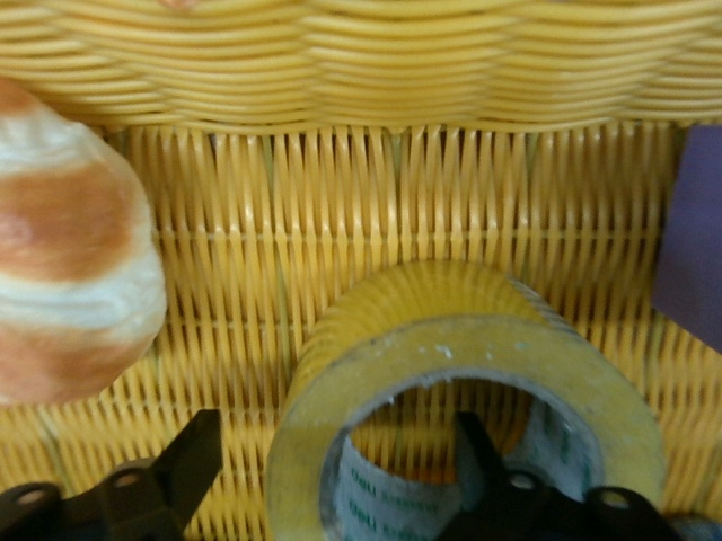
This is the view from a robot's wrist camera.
Operator: distance from point x=463, y=374 to point x=601, y=156, in mm?
Robot: approx. 86 mm
Operator: distance from the yellow basket at x=451, y=67 to point x=133, y=464, in mm?
Robot: approx. 177 mm
Operator: distance from point x=685, y=158 to the striped orange-white toy at x=67, y=293, in mm?
Robot: approx. 177 mm
Operator: distance from point x=298, y=41 to point x=138, y=419, in mm?
Robot: approx. 150 mm
